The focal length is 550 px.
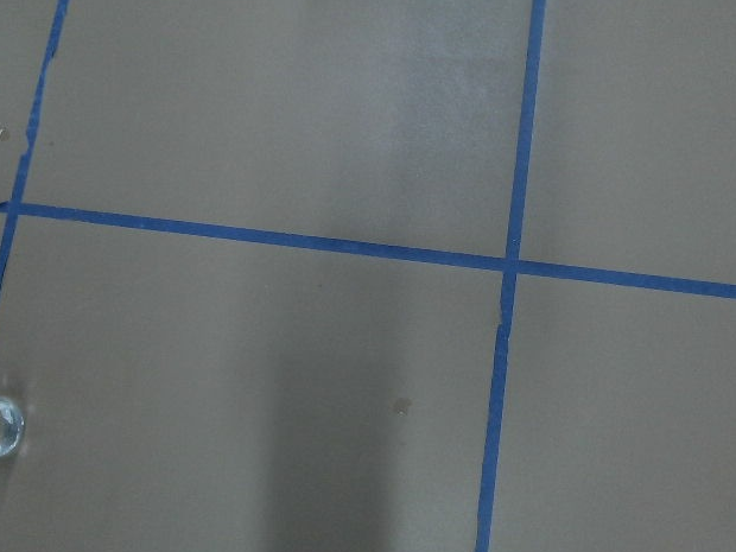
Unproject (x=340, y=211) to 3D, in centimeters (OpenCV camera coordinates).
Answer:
(-2.2, -5.0, 42.5)

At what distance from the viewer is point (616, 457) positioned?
0.383 m

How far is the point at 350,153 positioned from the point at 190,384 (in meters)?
0.216

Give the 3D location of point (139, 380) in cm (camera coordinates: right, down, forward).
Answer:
(-17.5, 8.0, 42.2)

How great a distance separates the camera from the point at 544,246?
1.334 feet

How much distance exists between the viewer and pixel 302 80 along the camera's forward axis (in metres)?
0.442

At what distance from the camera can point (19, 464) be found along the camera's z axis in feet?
1.383

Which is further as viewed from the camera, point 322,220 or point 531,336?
point 322,220

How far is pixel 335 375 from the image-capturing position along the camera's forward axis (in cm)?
40.8

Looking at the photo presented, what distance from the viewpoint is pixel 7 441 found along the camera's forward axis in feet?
1.357

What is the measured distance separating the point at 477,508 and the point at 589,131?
0.951 feet

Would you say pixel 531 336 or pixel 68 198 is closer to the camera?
pixel 531 336

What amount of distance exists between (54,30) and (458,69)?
0.347 m

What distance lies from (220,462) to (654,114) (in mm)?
417

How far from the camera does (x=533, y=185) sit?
413 millimetres

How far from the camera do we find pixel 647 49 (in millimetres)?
419

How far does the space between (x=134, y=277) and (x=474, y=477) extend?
299 millimetres

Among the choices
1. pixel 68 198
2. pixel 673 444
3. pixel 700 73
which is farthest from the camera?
pixel 68 198

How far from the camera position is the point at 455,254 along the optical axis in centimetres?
41.2

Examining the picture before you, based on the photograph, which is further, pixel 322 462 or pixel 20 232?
pixel 20 232

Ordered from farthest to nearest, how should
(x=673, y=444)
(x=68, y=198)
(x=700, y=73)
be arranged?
(x=68, y=198) > (x=700, y=73) > (x=673, y=444)

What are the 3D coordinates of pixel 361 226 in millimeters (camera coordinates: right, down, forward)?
(-5, -38, 422)

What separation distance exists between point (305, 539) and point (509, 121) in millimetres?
345
